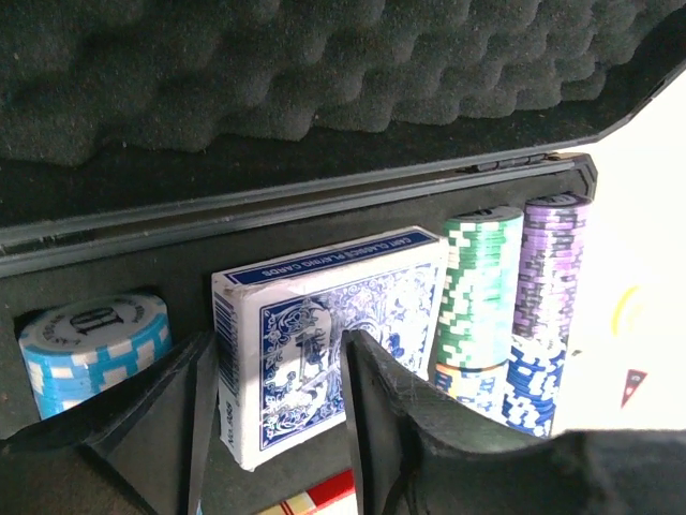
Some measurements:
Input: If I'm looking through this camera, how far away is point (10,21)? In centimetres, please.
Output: ~8.5 centimetres
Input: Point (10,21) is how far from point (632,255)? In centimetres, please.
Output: ~45.5 centimetres
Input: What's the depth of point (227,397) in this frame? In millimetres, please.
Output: ~145 millimetres
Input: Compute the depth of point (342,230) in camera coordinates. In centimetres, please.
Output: ~16.4 centimetres
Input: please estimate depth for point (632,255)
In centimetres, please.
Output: ~41.2 centimetres
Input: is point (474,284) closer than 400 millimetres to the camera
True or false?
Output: true
